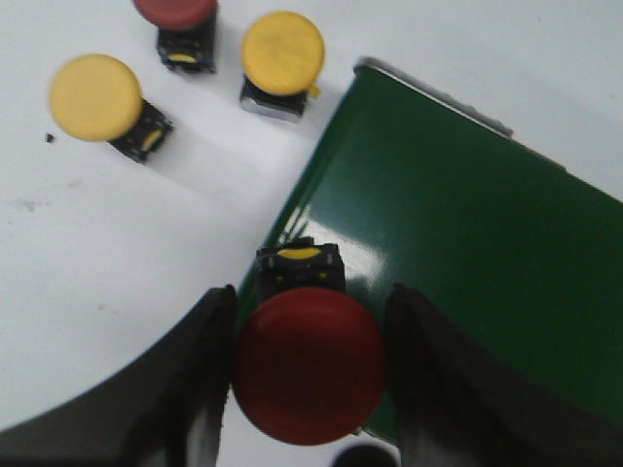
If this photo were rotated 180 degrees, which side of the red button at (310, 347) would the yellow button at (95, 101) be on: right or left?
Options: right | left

right

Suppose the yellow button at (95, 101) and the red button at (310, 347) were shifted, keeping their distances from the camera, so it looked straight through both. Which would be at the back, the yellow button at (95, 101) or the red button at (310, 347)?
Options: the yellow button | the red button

the yellow button

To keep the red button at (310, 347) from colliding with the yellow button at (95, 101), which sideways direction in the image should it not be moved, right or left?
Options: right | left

left

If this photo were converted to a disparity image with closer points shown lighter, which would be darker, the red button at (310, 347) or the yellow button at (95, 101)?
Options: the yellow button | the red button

the yellow button

